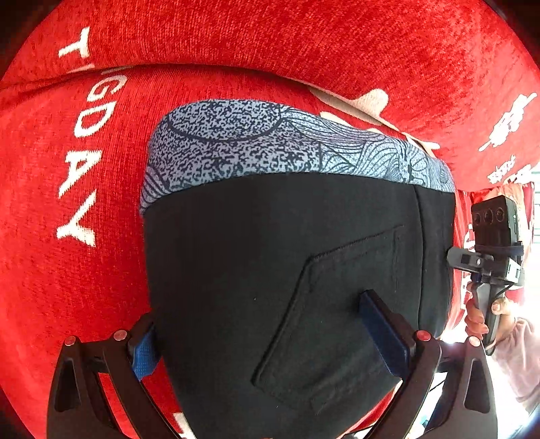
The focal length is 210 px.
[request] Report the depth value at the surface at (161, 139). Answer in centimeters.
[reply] Close to 8.4 centimeters.
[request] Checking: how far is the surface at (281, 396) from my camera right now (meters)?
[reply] I'd estimate 0.081 meters.
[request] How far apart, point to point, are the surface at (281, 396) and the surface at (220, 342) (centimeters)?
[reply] About 4.7 centimeters, straight-line.
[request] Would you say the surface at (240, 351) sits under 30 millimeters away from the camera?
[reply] No
